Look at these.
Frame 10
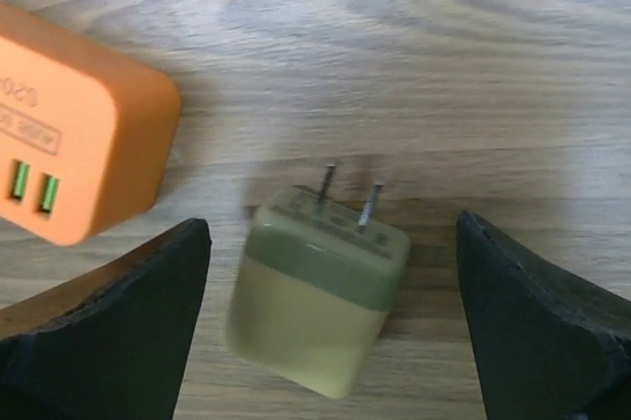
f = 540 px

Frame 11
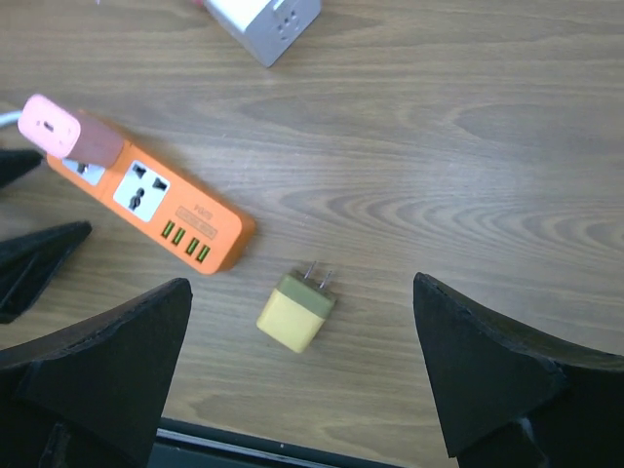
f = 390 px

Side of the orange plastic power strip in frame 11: left.
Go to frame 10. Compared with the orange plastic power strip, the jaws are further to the right in the image.
